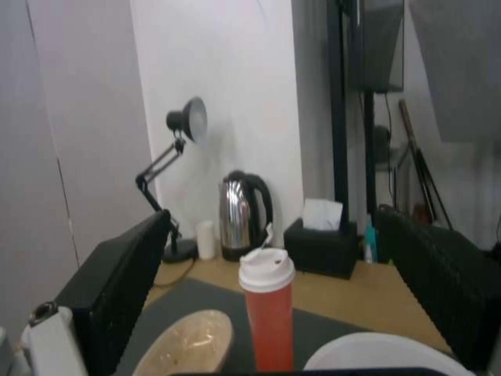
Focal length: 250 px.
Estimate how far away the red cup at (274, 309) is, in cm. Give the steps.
Real size ≈ 7.0 cm
Endpoints: (247, 309), (292, 309)
Apparent size = 292 - 247 = 45 px
Distance from the camera = focal length × real size / apparent size = 250 × 7.0 / 45 = 38.9 cm
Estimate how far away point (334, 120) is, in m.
0.869
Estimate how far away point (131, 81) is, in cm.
125.3
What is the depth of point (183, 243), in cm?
105.0
